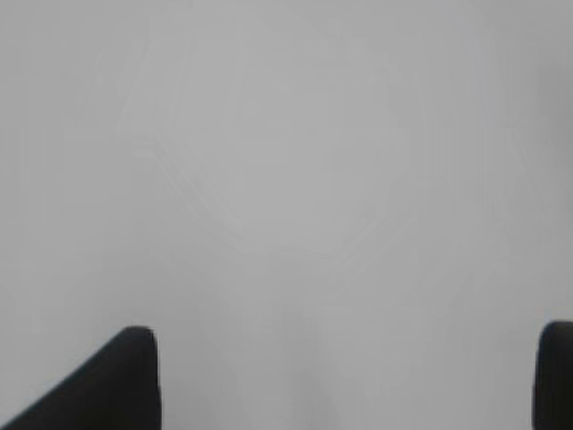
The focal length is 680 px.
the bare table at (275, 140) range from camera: 53.4 centimetres
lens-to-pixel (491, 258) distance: 44.5 centimetres
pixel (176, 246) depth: 47.6 centimetres
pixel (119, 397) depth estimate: 10.3 centimetres
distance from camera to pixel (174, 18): 65.1 centimetres
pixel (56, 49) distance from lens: 63.2 centimetres
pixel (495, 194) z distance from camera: 48.0 centimetres
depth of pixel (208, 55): 61.1 centimetres
